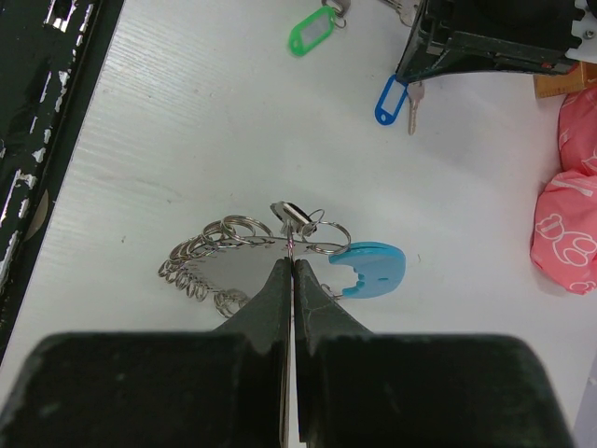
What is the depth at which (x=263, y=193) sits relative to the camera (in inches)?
11.12

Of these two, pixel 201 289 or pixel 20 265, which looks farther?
pixel 201 289

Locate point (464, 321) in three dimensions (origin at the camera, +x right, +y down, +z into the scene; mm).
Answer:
(183, 106, 399)

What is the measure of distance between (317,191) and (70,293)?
0.629 feet

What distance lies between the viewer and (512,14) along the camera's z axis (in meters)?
0.204

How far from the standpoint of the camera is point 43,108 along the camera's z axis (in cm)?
21.6

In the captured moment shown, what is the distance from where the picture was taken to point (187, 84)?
0.822 feet

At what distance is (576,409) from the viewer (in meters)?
0.525

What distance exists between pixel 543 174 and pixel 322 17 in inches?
12.82

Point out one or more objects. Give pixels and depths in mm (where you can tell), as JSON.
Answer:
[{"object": "keyring", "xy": [229, 233]}, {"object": "green-tagged key", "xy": [309, 35], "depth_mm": 282}]

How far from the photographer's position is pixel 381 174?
0.328 meters

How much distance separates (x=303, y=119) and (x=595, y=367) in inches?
22.79

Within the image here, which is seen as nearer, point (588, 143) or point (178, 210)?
point (178, 210)

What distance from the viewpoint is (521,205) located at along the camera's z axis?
0.418 meters

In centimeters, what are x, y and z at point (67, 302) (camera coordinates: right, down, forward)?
(-15.0, 5.0, 23.5)

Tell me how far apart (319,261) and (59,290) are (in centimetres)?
18.9

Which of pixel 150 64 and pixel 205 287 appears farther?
pixel 205 287

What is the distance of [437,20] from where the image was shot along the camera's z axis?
219 millimetres
